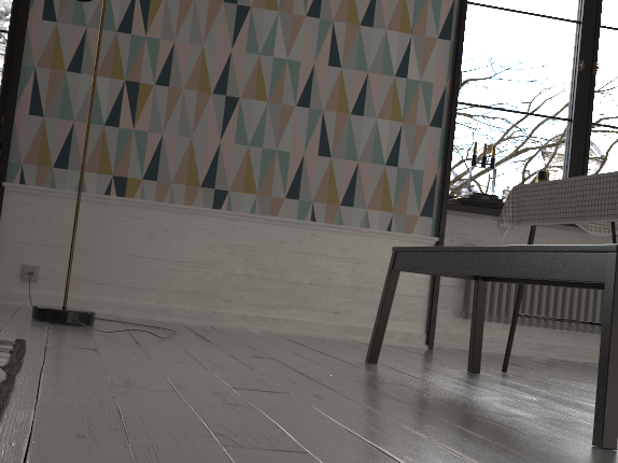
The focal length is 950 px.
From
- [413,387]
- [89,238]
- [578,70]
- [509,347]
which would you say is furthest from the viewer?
[578,70]

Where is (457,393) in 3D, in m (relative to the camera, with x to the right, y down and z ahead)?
(0.45, 0.50, 2.98)

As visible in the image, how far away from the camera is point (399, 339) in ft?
16.8

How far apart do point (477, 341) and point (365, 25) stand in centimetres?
206

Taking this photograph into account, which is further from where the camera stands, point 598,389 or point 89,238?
point 89,238

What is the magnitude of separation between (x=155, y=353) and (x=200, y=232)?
6.04ft

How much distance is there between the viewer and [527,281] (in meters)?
3.44

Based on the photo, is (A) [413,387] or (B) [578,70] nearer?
(A) [413,387]

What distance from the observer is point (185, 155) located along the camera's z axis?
4.87 meters

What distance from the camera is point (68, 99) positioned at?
472cm

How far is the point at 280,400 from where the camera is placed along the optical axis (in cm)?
231

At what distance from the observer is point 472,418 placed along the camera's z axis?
2419mm

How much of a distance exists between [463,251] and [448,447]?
1.25m

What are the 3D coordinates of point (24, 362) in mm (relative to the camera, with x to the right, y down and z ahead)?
(-730, 335, 2417)

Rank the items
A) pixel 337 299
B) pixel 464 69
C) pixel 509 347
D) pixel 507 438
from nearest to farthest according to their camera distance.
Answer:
1. pixel 507 438
2. pixel 509 347
3. pixel 337 299
4. pixel 464 69

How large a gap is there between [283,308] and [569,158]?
77.0 inches

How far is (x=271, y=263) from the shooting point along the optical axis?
196 inches

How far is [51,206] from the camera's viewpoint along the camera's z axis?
185 inches

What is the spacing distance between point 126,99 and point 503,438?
320 cm

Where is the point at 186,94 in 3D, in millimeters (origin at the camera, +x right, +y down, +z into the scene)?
(-632, -710, 4873)

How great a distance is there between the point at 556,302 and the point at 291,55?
211cm

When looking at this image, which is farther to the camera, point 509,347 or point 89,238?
point 89,238

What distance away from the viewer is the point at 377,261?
511 centimetres
